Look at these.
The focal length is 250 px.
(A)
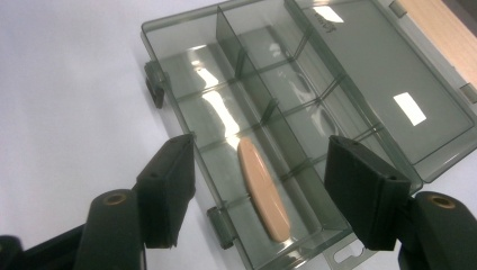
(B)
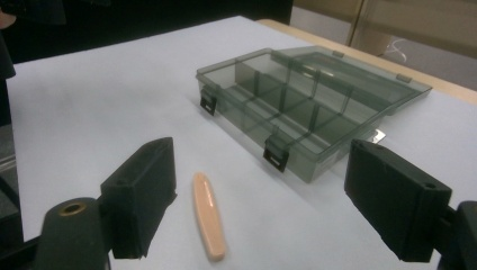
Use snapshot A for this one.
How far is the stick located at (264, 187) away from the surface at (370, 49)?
18.3 cm

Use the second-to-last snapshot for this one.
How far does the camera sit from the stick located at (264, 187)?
18.0 cm

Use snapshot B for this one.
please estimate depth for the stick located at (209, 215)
20.1 cm

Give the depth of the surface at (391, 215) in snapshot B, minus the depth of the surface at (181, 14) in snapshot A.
-11.9 cm

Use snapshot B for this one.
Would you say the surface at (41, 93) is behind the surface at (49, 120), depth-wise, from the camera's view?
Yes

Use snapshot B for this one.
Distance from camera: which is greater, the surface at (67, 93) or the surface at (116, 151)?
The surface at (67, 93)

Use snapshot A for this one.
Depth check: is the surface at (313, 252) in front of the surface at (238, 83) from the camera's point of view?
Yes

